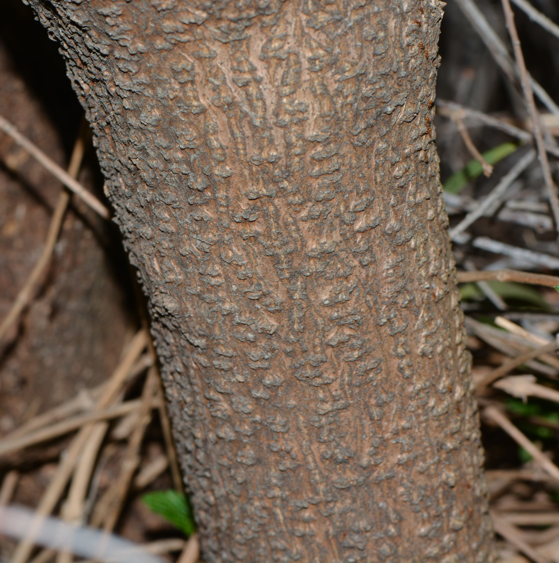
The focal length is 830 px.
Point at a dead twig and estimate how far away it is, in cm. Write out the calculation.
Position in the image: (493, 194)
Endpoints: (452, 238), (534, 151)
Span in the image = sqrt((534 - 452)**2 + (238 - 151)**2) = 120 px
Physical span ~ 4.0 cm
Depth = focal length * physical span / span in the image = 830 * 4.0 / 120 = 27.7 cm
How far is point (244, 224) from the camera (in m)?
0.201
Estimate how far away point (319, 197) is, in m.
0.198
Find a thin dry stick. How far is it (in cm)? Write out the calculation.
Position in the image: (128, 464)
Endpoints: (104, 529), (157, 372)
Span in the image = sqrt((157 - 104)**2 + (529 - 372)**2) = 166 px
Physical span ~ 6.1 cm
Depth = focal length * physical span / span in the image = 830 * 6.1 / 166 = 30.5 cm
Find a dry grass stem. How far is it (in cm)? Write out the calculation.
Position in the image: (168, 438)
Endpoints: (154, 352), (180, 490)
Span in the image = sqrt((180 - 154)**2 + (490 - 352)**2) = 140 px
Physical span ~ 4.9 cm
Depth = focal length * physical span / span in the image = 830 * 4.9 / 140 = 29.1 cm
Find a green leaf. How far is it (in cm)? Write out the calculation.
Position in the image: (505, 292)
Endpoints: (459, 287), (545, 299)
Span in the image = sqrt((545 - 459)**2 + (299 - 287)**2) = 87 px
Physical span ~ 3.4 cm
Depth = focal length * physical span / span in the image = 830 * 3.4 / 87 = 32.4 cm
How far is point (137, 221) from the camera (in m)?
0.209
